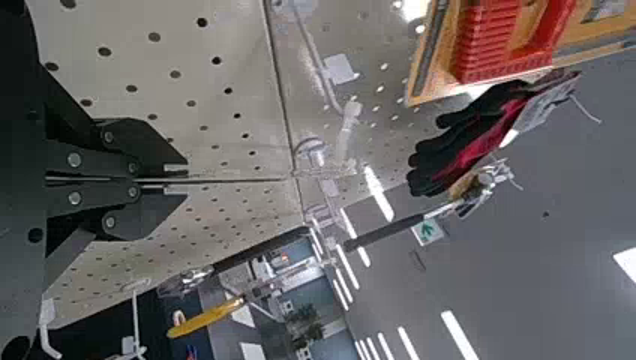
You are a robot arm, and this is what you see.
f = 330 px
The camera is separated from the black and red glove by 13.4 in.
